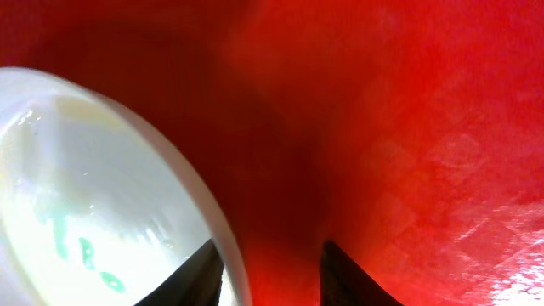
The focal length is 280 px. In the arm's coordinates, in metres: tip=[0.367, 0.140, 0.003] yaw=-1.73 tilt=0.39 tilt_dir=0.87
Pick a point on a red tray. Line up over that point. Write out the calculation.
Red tray: pixel (399, 127)
Going straight down, the gripper lands at: (277, 240)
Error right in the image ~ 0.037 m
Error up in the image ~ 0.044 m
Image right, in the arm's axes = (cos(yaw), sin(yaw)) = (cos(-1.73), sin(-1.73)) = (-0.159, -0.987)
Image up, in the arm's axes = (-sin(yaw), cos(yaw)) = (0.987, -0.159)
Move = error right * image right + error up * image up = 0.037 * (-0.159, -0.987) + 0.044 * (0.987, -0.159) = (0.038, -0.044) m
Target = tip + move = (0.367, 0.140) + (0.038, -0.044) = (0.405, 0.096) m
Distance to move = sqrt(0.038**2 + (-0.044)**2) = 0.058 m
Lined up before moving (within 0.02 m)? 0.058 >= 0.02, so no
